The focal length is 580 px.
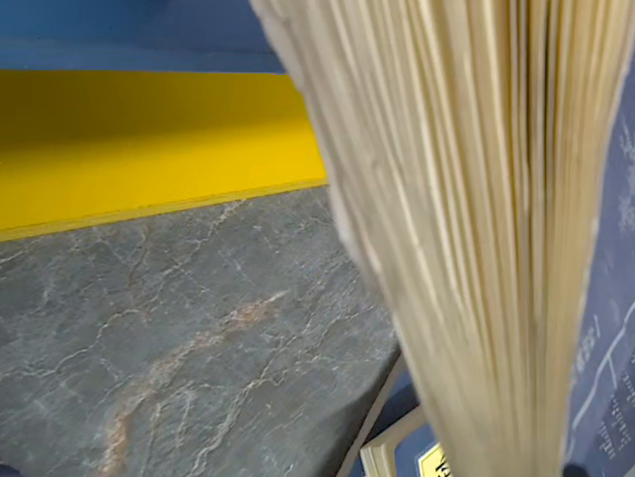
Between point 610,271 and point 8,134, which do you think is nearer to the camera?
point 610,271

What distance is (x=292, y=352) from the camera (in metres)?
0.341

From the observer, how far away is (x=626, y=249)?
182 millimetres

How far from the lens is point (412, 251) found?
0.072 metres

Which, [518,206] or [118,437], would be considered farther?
[118,437]

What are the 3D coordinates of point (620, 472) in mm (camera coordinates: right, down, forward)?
(240, 179, 439)

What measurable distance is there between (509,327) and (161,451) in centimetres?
25.3

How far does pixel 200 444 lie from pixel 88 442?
0.044 metres

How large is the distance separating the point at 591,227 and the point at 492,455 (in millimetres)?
30

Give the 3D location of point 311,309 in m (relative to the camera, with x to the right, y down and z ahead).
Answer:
(0.000, 0.037, 0.354)

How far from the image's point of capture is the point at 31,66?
6.85 inches

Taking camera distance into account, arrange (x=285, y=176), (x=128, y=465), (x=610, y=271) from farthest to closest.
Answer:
(x=285, y=176) → (x=128, y=465) → (x=610, y=271)

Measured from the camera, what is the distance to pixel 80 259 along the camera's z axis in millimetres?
305

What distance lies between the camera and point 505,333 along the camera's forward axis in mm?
70

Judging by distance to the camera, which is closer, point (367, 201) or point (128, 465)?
point (367, 201)

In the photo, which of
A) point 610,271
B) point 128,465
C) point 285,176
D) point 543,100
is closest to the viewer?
point 543,100

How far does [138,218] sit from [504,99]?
0.917 feet

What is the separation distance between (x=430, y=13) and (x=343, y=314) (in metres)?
0.307

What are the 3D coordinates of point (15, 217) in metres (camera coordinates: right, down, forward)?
(-0.115, -0.011, 0.288)

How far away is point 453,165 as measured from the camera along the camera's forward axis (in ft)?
0.218

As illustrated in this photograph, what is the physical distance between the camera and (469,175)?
66mm

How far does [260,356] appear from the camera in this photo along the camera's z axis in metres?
0.331

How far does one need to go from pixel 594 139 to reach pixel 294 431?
0.288 meters
